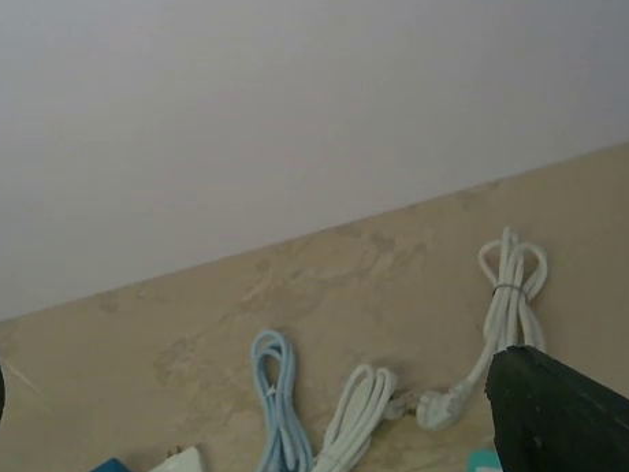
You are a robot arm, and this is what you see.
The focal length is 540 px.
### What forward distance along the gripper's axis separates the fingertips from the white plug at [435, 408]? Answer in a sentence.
The gripper's remaining advance to be level with the white plug at [435, 408] is 27.0 centimetres.

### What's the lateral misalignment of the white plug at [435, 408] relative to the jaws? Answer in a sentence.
To line the gripper up with the white plug at [435, 408], it needs to move 16.9 centimetres right.

